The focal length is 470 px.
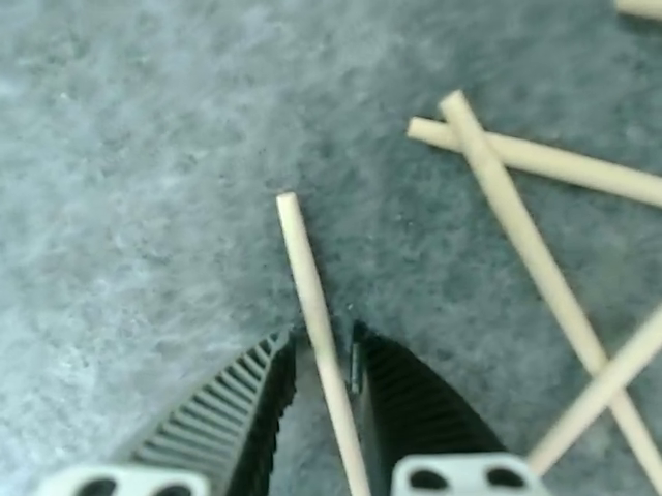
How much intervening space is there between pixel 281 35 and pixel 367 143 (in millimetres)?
26

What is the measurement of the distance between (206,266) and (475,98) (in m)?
0.071

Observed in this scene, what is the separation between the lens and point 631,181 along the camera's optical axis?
0.306ft

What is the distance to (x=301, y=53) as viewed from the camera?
9.0 centimetres

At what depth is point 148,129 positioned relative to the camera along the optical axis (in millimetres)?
101

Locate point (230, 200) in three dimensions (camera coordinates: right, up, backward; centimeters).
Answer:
(-2.0, 0.9, -10.6)

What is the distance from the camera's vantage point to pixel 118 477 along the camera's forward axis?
73 mm

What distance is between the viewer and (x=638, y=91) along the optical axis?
0.086 m

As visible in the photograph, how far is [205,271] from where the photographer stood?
116 millimetres

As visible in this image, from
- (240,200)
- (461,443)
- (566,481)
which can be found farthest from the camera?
(566,481)

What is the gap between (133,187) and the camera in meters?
0.107

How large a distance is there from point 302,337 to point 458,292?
4.1cm

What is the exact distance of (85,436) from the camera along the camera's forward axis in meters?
0.140

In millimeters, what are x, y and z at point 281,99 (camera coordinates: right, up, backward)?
(-8, 29, -95)

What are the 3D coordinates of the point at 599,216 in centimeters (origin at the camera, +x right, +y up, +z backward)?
(5.9, 0.5, -10.0)

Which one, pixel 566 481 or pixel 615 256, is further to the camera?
pixel 566 481

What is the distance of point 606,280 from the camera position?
0.108m

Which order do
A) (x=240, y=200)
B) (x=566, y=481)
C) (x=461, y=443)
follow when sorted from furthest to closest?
(x=566, y=481) > (x=240, y=200) > (x=461, y=443)

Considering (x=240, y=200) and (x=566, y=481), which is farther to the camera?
(x=566, y=481)

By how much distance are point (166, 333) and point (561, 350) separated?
10.2 centimetres

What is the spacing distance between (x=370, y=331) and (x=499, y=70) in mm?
66

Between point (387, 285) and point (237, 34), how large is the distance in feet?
0.211

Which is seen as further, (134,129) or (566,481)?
(566,481)
